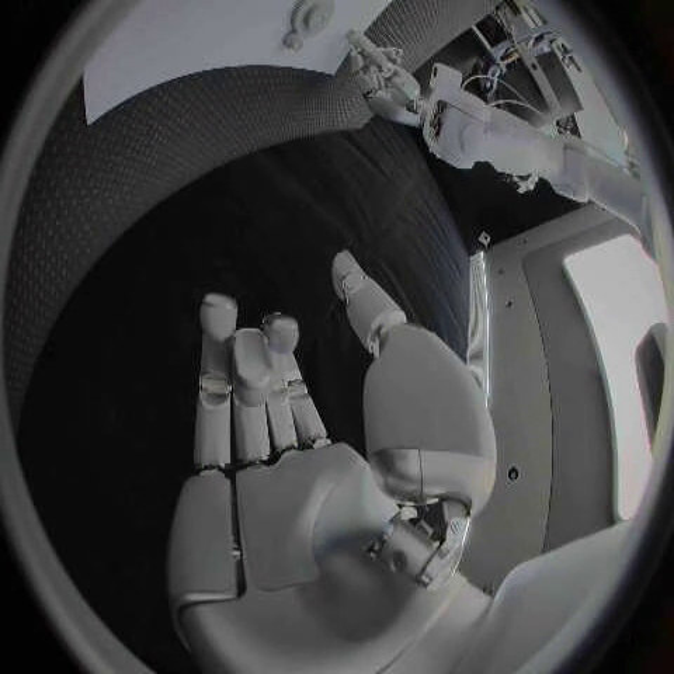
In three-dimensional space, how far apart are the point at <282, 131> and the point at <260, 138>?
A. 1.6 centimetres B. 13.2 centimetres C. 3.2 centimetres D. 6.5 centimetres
D. 6.5 centimetres
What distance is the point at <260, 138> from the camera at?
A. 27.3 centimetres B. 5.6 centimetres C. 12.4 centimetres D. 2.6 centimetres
A. 27.3 centimetres
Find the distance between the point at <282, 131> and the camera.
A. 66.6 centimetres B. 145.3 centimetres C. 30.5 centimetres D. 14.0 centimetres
C. 30.5 centimetres
